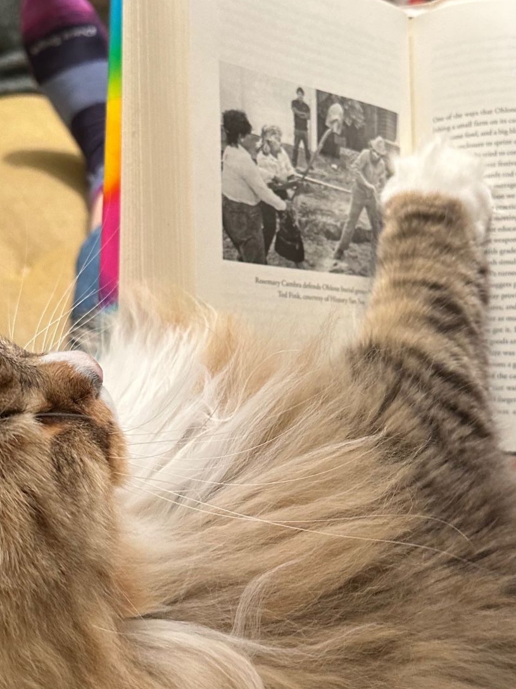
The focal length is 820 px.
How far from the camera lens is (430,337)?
2.49 ft

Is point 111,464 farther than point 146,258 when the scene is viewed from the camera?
No

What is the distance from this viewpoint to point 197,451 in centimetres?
71

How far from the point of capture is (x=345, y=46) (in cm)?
84

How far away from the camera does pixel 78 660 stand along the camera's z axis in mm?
530

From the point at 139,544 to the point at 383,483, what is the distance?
0.20 meters

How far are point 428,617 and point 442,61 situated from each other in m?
0.57

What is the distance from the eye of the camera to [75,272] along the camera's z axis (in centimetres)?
129

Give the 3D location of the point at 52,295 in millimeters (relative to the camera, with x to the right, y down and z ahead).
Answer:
(-281, -70, 1147)

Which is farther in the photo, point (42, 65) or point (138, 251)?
point (42, 65)

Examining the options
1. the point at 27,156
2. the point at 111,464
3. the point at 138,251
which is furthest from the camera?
the point at 27,156

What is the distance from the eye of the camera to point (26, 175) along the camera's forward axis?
151 centimetres

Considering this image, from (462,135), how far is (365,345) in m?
0.26

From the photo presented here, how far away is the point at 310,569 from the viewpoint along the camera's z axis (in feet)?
2.14

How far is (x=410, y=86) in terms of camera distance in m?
0.89

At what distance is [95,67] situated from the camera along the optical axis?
1572mm

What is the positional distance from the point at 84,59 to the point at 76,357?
42.9 inches

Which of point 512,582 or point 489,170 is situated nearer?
point 512,582

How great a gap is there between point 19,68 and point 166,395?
1.29m

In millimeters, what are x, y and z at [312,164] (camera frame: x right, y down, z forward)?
(56, -184, 823)

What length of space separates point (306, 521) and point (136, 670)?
6.9 inches

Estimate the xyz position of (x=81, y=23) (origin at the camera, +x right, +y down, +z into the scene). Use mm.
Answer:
(-349, -636, 1611)

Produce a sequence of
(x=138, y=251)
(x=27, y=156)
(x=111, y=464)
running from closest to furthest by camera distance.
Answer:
(x=111, y=464)
(x=138, y=251)
(x=27, y=156)
